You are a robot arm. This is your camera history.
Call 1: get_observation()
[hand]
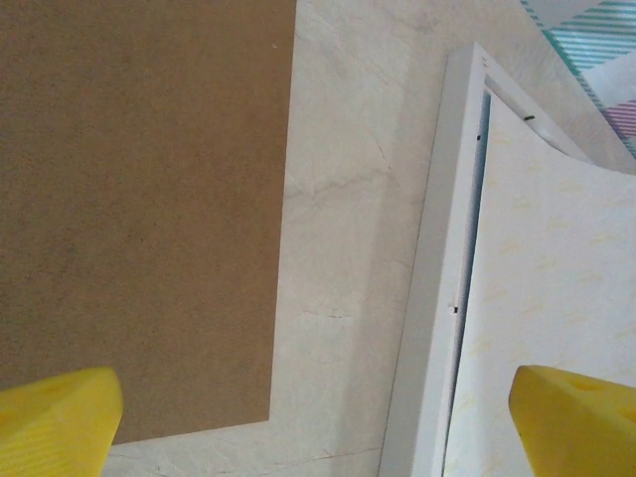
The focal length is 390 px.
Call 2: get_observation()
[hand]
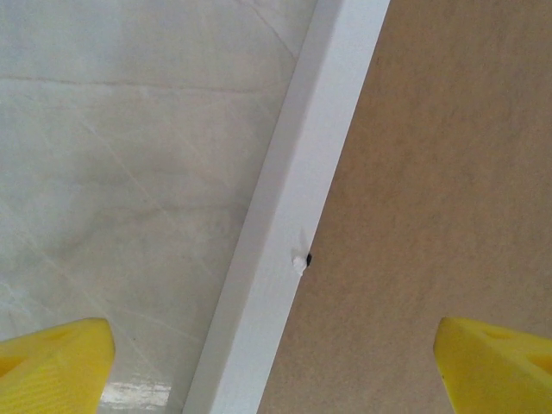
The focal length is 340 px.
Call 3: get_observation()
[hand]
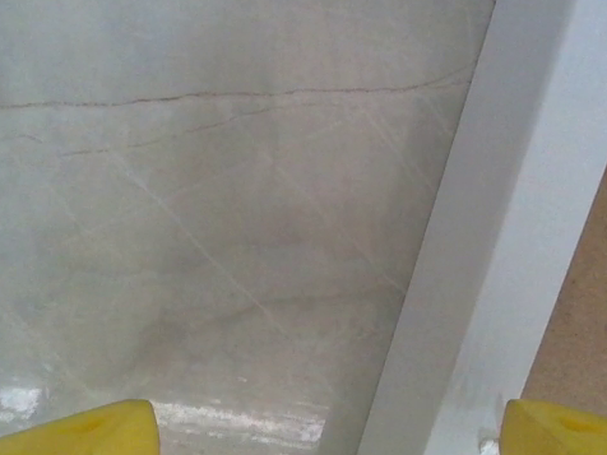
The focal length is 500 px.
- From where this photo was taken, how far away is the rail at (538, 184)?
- 0.087 metres.
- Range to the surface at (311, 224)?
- 0.106 metres.
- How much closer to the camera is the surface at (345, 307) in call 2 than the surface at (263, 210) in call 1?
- 0.052 metres.
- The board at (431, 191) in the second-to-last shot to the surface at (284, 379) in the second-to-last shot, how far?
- 0.116 metres.
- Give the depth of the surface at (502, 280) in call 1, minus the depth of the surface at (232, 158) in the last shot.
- 0.221 metres.
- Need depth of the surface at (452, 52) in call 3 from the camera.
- 0.103 metres.
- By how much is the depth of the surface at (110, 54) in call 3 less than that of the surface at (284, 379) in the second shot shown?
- 0.059 metres.
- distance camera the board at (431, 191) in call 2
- 0.172 metres.
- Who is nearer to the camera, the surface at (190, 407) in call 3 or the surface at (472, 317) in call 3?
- The surface at (472, 317) in call 3.
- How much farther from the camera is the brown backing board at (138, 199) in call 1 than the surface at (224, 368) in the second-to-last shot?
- 0.058 metres.
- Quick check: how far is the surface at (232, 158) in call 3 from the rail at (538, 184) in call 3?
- 0.057 metres.
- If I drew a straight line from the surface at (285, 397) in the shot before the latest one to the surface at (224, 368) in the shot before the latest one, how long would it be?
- 0.052 metres.
